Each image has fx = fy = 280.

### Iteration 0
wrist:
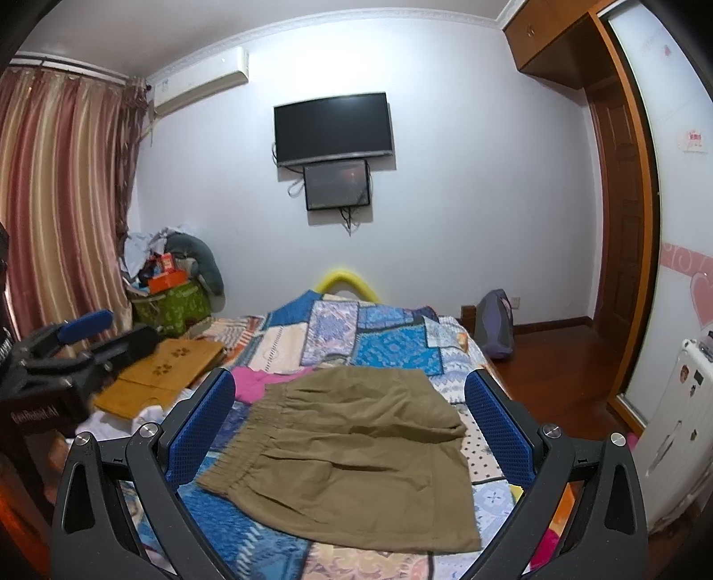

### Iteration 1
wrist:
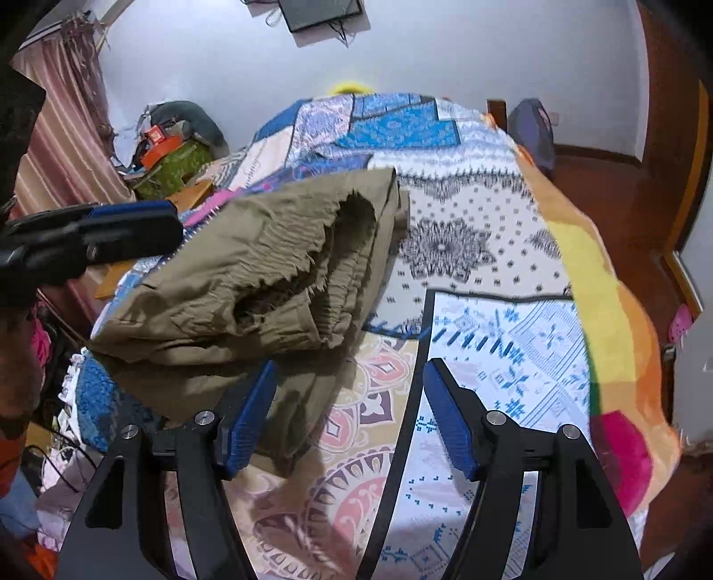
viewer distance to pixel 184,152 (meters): 1.32
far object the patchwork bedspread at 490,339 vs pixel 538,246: pixel 538,246
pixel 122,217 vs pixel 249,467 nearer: pixel 122,217
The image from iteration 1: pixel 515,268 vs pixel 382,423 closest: pixel 382,423
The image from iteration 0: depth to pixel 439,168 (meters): 1.53
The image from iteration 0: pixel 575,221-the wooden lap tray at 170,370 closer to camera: wooden lap tray at 170,370
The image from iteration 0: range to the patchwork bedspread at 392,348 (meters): 0.76
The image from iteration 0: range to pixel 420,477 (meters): 0.33
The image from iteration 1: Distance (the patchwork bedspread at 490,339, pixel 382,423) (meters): 0.09
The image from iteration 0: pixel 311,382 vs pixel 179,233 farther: pixel 179,233
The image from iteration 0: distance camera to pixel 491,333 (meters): 1.50
